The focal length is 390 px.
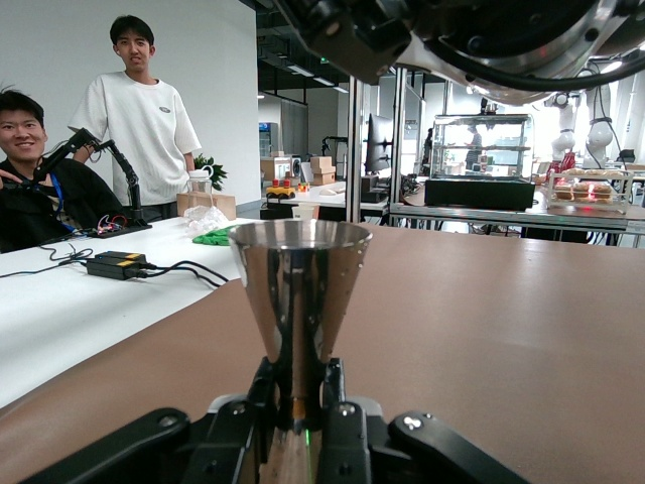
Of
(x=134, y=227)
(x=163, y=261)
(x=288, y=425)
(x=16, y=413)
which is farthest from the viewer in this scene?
(x=134, y=227)

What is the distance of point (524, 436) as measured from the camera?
364 millimetres

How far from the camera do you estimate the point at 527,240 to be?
3.874ft

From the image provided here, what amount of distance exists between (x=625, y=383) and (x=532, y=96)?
0.387 metres

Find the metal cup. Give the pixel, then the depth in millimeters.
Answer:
(298, 292), 108 millimeters

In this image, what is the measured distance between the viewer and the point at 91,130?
185.3 centimetres

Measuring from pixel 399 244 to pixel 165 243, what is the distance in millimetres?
671

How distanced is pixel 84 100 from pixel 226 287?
166.0 centimetres

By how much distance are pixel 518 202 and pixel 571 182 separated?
380 millimetres

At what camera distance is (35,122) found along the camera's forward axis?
3.829 feet

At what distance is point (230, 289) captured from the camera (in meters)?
0.738

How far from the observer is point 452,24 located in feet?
0.736

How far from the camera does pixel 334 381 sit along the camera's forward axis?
0.455ft

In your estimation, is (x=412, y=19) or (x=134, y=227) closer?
(x=412, y=19)

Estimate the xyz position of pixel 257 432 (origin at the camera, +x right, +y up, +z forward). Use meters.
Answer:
(-0.020, -0.056, 0.117)

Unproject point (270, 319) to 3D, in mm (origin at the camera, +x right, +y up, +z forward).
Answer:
(-16, -21, 115)

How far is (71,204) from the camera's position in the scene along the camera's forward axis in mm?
1329

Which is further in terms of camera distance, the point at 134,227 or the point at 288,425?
the point at 134,227
